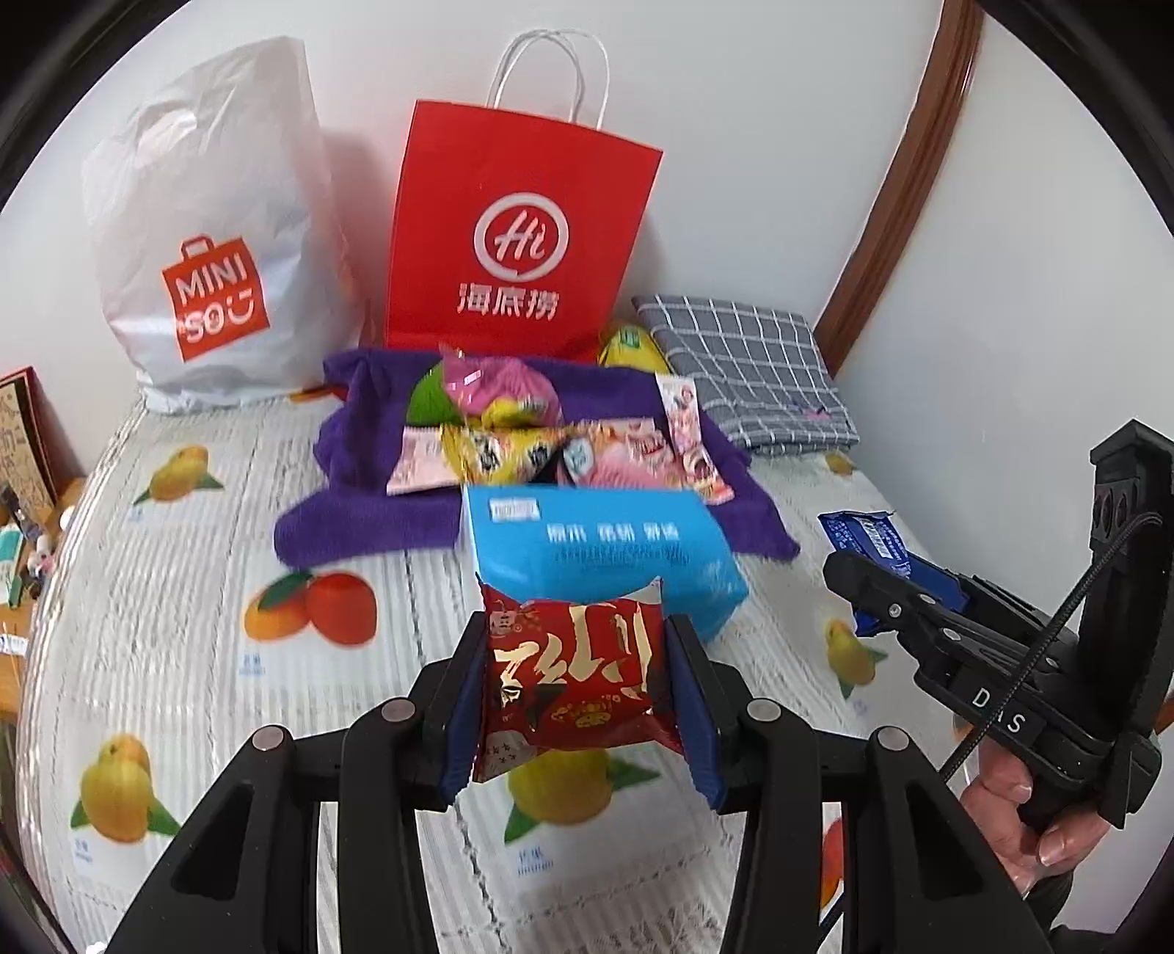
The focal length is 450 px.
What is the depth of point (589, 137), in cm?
28.7
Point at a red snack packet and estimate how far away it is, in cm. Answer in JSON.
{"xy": [572, 674], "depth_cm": 10.1}
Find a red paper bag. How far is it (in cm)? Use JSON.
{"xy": [519, 213], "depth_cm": 32.5}
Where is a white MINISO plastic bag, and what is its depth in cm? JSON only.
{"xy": [226, 286], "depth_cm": 24.3}
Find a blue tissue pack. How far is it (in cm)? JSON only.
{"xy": [536, 541], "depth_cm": 22.6}
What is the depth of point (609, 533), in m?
0.243
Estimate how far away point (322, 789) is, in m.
0.061
